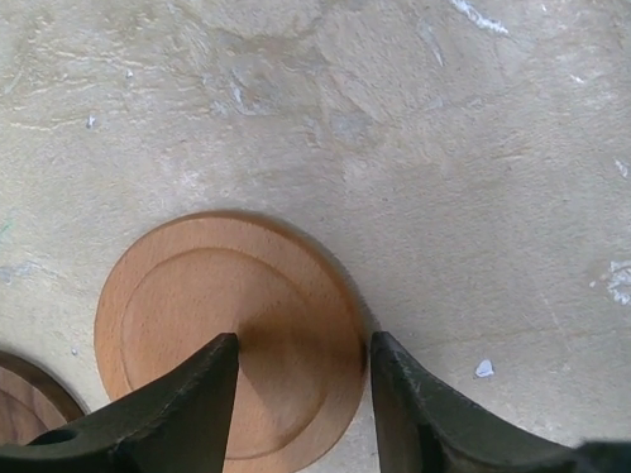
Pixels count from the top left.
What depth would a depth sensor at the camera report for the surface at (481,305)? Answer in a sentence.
The surface at (481,305) is at a depth of 14.2 centimetres.

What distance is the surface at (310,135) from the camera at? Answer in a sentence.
The surface at (310,135) has a depth from the camera of 14.6 centimetres.

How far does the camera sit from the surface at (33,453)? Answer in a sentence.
The distance between the lens and the surface at (33,453) is 6.2 centimetres.

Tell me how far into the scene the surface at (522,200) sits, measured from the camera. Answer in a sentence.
The z-distance from the camera to the surface at (522,200) is 13.5 centimetres.

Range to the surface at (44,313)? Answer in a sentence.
Looking through the camera, the surface at (44,313) is about 17.4 centimetres away.

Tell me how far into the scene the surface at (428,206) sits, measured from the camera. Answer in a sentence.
The camera is separated from the surface at (428,206) by 14.1 centimetres.

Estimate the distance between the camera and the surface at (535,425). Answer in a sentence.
The photo places the surface at (535,425) at a depth of 14.3 centimetres.

